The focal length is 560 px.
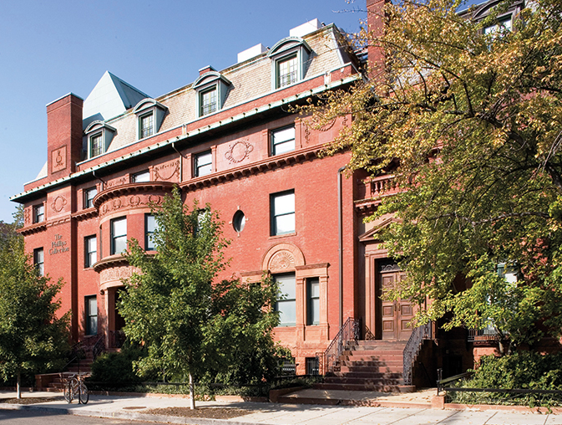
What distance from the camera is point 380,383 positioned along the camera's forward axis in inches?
666

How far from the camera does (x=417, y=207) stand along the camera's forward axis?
13.8 metres

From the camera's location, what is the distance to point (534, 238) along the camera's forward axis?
1250 cm

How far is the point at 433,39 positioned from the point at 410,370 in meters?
9.42

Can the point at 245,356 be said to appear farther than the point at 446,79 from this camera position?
Yes

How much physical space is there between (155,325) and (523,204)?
9.44 meters

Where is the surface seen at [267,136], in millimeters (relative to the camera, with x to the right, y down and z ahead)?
(-569, -3211, 23928)

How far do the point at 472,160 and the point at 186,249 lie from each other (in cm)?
807

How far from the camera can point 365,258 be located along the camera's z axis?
2100 cm

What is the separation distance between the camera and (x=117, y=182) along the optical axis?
98.5ft

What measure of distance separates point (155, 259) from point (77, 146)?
1992cm

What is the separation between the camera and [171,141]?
2676 cm

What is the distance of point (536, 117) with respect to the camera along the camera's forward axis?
432 inches

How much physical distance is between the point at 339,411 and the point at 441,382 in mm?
2661

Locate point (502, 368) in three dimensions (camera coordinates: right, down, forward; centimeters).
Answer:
(562, 395, 1440)

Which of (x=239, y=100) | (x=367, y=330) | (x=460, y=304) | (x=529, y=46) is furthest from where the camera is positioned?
(x=239, y=100)

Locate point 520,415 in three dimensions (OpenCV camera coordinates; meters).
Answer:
(5.30, 4.48, 12.57)

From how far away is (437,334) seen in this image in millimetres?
18562

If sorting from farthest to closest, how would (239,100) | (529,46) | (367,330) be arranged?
(239,100), (367,330), (529,46)

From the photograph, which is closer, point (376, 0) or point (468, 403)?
point (468, 403)

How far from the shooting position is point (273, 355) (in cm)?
1905

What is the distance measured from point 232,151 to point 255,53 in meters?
6.54

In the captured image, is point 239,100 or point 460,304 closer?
point 460,304
